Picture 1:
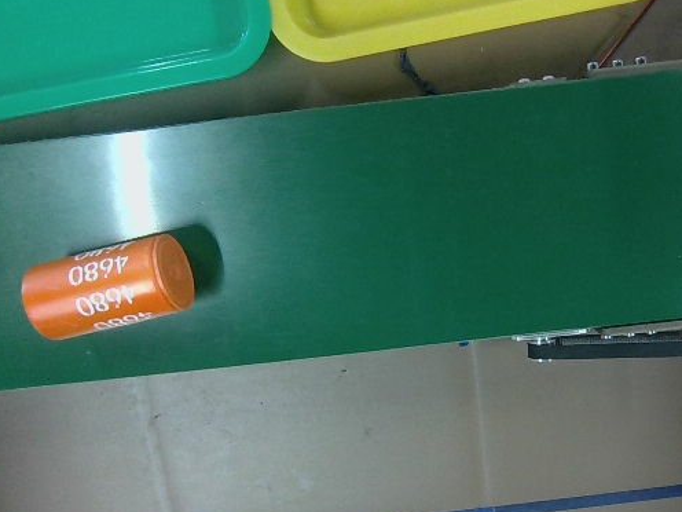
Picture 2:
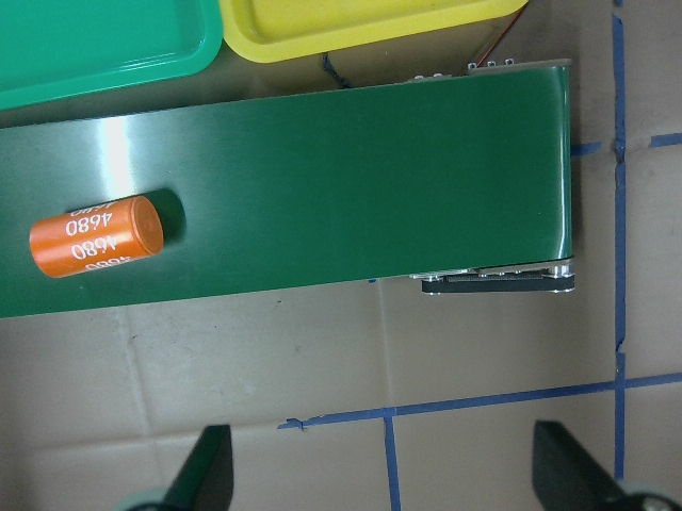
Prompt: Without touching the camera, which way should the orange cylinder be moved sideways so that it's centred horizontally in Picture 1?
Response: Right

